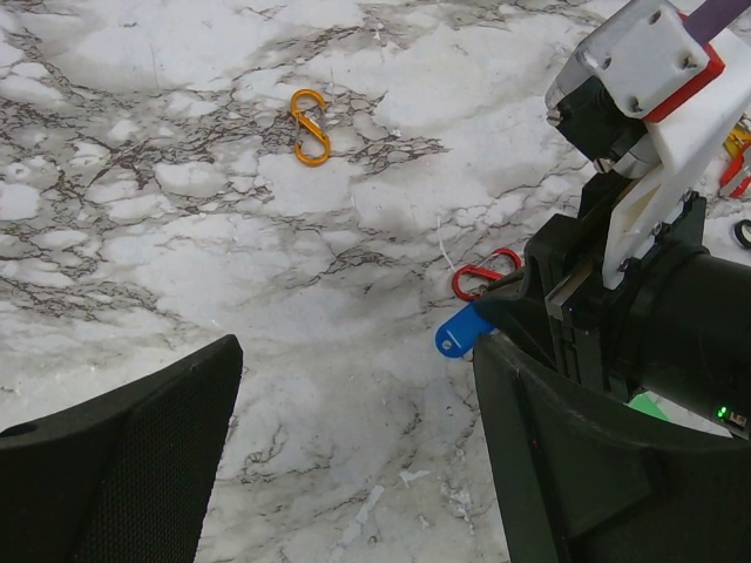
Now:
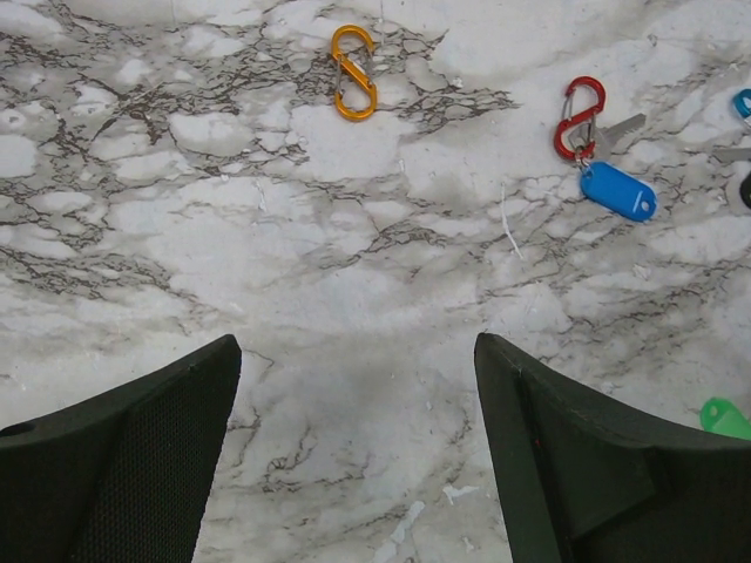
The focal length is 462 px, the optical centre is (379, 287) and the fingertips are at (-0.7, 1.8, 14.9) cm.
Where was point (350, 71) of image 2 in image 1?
[307, 126]
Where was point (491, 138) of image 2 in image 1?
[426, 177]
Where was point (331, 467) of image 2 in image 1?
[301, 459]
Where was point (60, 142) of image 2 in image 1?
[60, 189]
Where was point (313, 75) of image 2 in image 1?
[276, 129]
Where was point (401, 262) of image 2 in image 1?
[355, 281]
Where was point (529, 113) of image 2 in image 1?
[457, 155]
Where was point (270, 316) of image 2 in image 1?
[244, 330]
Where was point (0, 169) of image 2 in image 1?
[7, 213]
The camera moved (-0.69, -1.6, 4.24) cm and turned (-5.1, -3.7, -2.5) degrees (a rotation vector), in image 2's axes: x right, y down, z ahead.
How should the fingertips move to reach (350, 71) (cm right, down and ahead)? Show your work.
In image 1: (307, 126)
Lens distortion: small
Corrected for the turn = (307, 126) rotated by (5.1, 3.7, 2.5) degrees = (343, 77)
Parallax in x = 343 - 350 = -7 px, too small to triangulate
Depth ≈ 23.8 cm
Right of the camera = (x - centre x) × depth / focal length = (350 - 379) × 23.8 / 462 = -1.5 cm
Down from the camera = (y - centre y) × depth / focal length = (71 - 287) × 23.8 / 462 = -11.1 cm
From the fingertips = (right, down, depth) - fingertips = (-1.5, -11.1, 23.8) - (-0.7, 1.8, 14.9) = (-0.8, -12.9, 8.9) cm
If I closed now, would that point be between the fingertips? no
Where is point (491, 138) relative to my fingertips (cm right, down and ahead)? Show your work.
In image 1: (426, 177)
Lens distortion: small
Corrected for the turn = (426, 177) rotated by (5.1, 3.7, 2.5) degrees = (464, 134)
Parallax in x = 464 - 491 = -27 px
Pixels from centre = 464 - 379 = 85 px
Depth = (focal length × move right - pixels from centre × move ahead) / parallax = (462 × (-0.69) - 85 × 4.24) / (-27) = (-318.78 - 360.4) / (-27) = -679.18 / (-27) = 25.2 cm
Right of the camera = (x - centre x) × depth / focal length = (491 - 379) × 25.2 / 462 = 6.1 cm
Down from the camera = (y - centre y) × depth / focal length = (138 - 287) × 25.2 / 462 = -8.1 cm
From the fingertips = (right, down, depth) - fingertips = (6.1, -8.1, 25.2) - (-0.7, 1.8, 14.9) = (6.8, -9.9, 10.3) cm
If I closed now, would that point be between the fingertips? no
